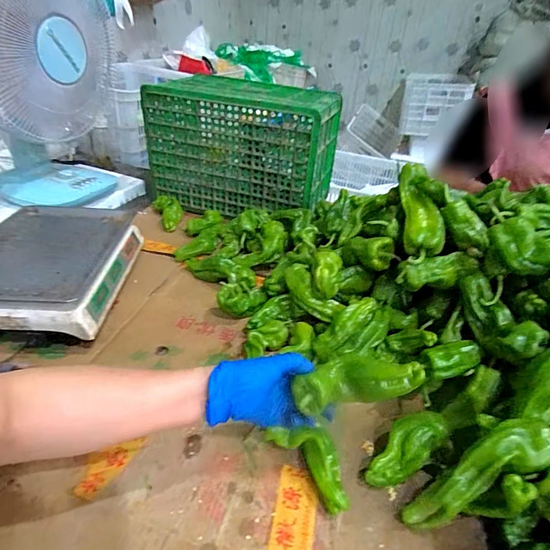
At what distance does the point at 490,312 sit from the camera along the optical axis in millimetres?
534

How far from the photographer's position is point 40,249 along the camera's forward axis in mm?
707

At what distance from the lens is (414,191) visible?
2.153 ft

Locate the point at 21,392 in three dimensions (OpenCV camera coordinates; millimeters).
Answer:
(-227, 105, 326)

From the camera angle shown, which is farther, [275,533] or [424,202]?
[424,202]

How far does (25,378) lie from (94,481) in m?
0.195

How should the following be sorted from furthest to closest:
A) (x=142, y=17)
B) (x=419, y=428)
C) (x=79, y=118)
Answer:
1. (x=142, y=17)
2. (x=79, y=118)
3. (x=419, y=428)

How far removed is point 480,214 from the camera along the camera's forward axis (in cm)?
60.3

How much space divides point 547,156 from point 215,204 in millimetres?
953

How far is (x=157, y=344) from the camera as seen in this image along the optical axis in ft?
2.146

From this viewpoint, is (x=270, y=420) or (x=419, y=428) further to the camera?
(x=419, y=428)

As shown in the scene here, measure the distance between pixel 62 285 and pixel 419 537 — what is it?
63.0cm

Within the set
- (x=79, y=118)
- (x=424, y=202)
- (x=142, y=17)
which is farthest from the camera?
(x=142, y=17)

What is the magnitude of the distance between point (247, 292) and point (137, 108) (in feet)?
3.406

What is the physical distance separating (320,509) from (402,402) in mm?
228

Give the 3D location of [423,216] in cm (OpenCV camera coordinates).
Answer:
(25.0, -9.9, 61.0)

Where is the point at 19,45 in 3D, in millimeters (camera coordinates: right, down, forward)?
(-557, -502, 792)

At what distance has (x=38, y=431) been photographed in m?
0.324

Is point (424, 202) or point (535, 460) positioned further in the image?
point (424, 202)

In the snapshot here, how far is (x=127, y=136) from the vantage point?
4.751ft

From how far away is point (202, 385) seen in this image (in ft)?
1.256

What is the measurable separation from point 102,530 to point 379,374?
351mm

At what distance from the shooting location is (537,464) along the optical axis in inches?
15.92
